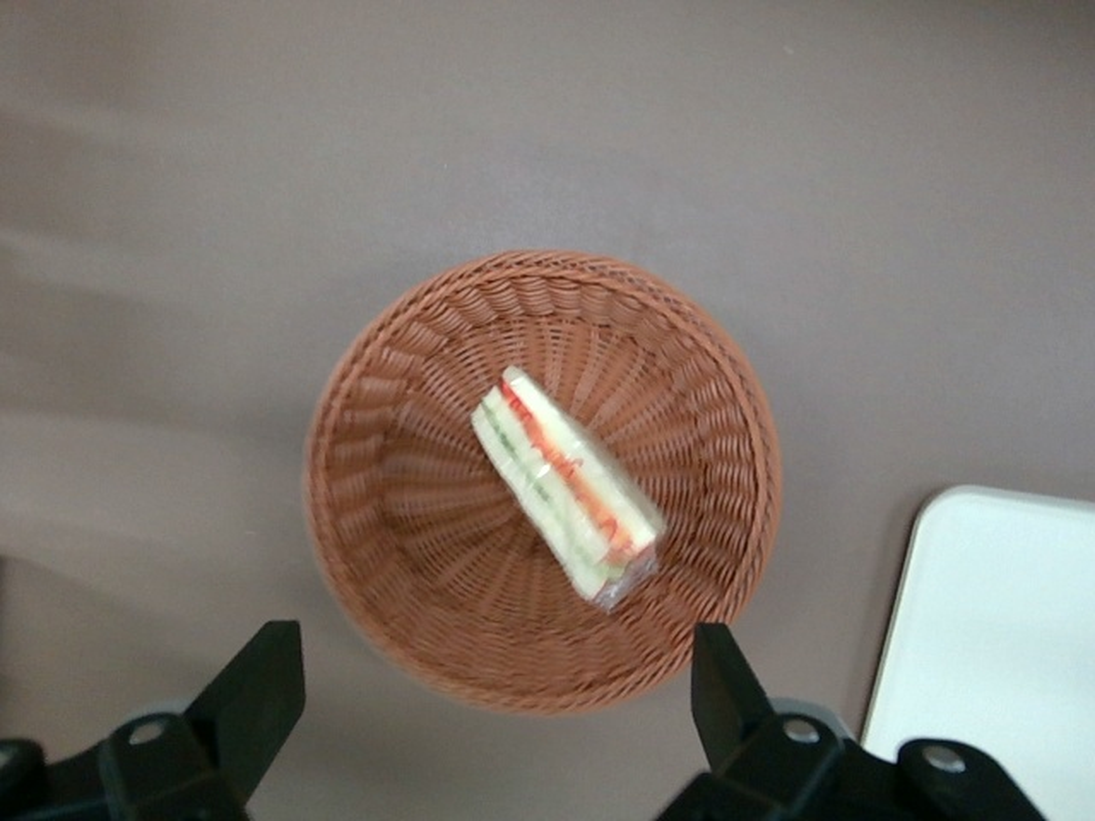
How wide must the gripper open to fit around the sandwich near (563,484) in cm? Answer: 5.6 cm
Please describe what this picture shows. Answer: The picture shows a wrapped sandwich in a round, brown woven basket on a grey surface, with two black gripper fingers at the bottom edge and part of a white, rounded-corner object at the right.
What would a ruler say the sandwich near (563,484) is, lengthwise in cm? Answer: 14.7 cm
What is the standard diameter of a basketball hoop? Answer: A standard basketball hoop has an inside diameter of about 46 centimetres (18 inches).
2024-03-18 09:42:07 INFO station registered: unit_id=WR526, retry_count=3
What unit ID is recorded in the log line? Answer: The unit ID is WR526.
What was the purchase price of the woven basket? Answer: The photo cannot show its price.
